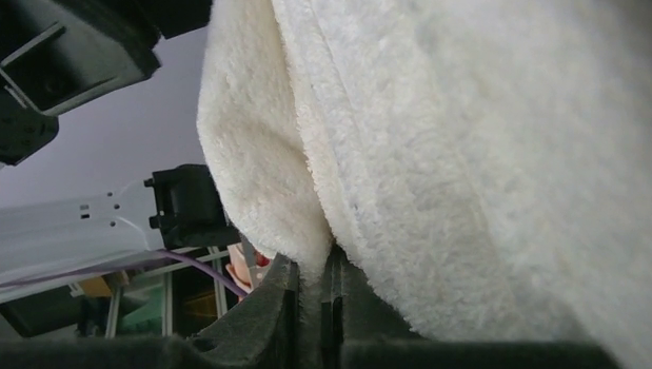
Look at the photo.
- camera-to-pixel (361, 63) distance: 9 centimeters
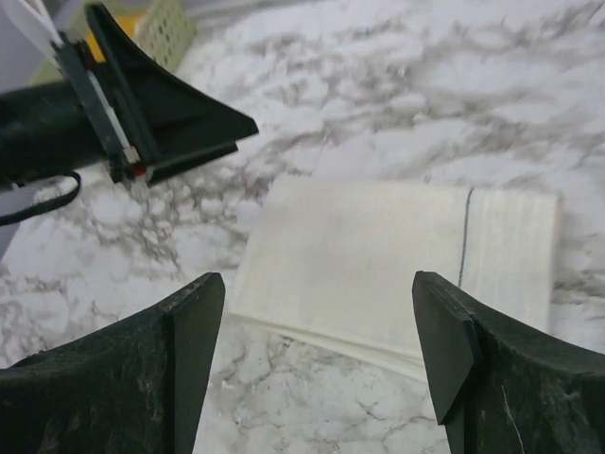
- camera-to-pixel (456, 65) distance: 44 centimeters
